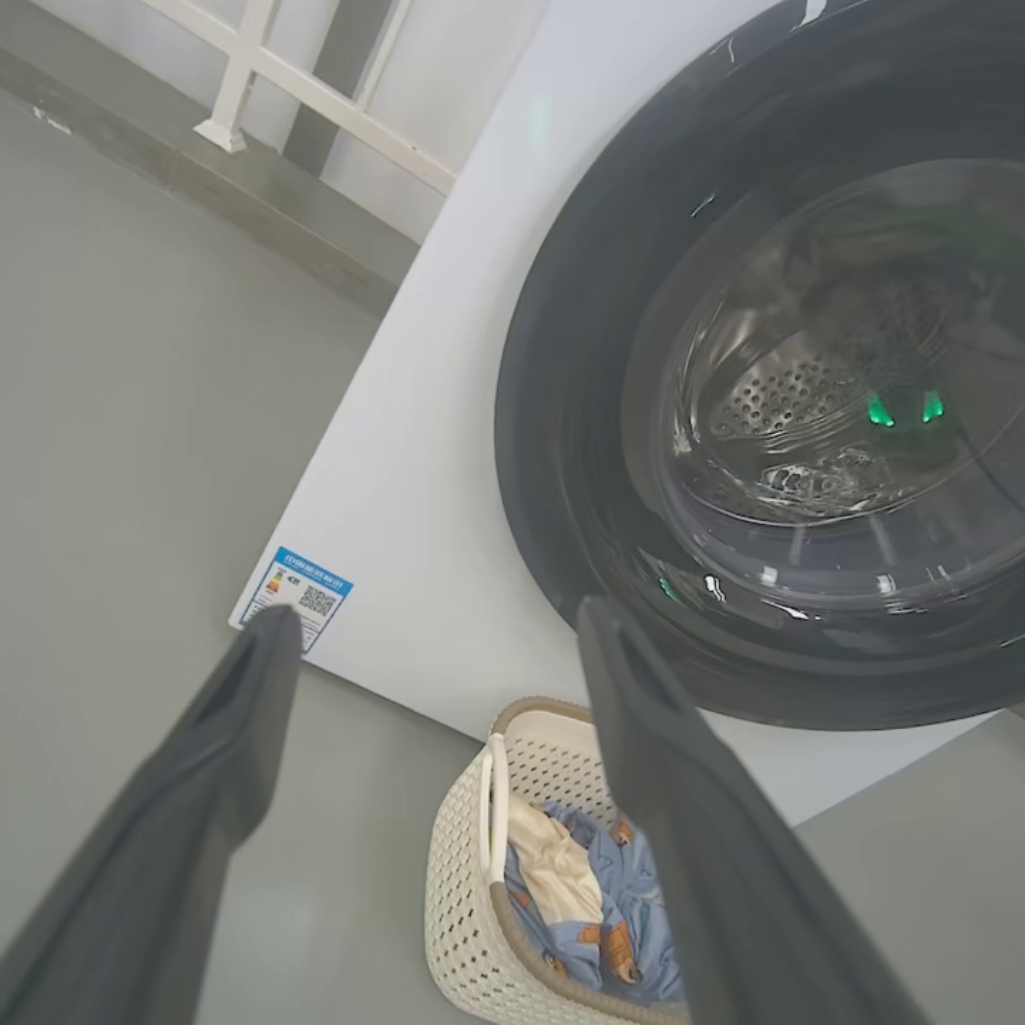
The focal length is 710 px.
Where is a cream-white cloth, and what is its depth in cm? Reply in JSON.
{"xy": [551, 859], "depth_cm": 52.8}
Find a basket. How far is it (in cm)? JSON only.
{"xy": [538, 759], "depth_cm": 62.0}
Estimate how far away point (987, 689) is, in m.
0.493
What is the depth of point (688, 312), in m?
0.415
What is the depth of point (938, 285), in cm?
42.4
